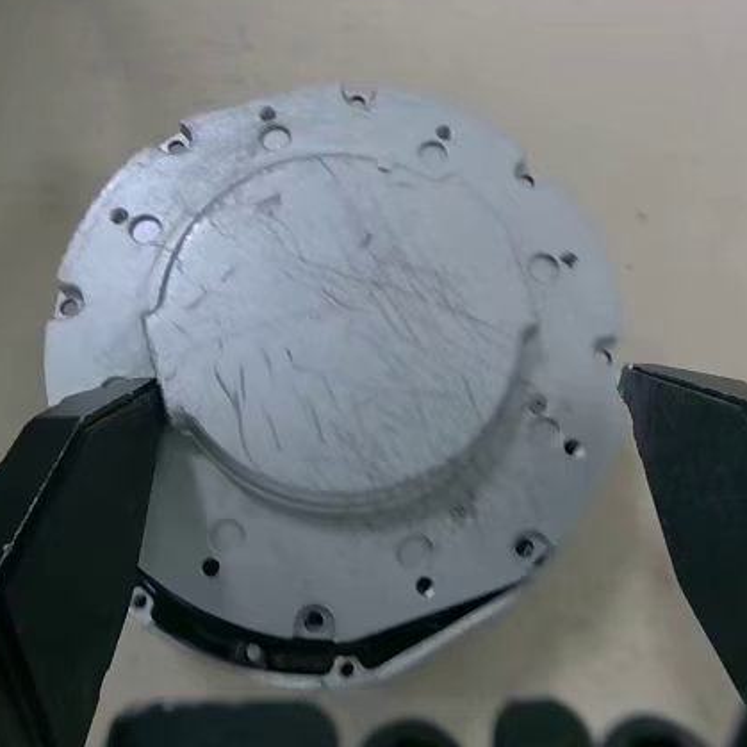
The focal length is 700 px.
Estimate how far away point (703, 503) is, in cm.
8.1
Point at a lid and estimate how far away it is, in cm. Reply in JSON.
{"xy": [337, 373], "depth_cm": 9.7}
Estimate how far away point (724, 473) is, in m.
0.077
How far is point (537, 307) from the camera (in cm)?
10.4
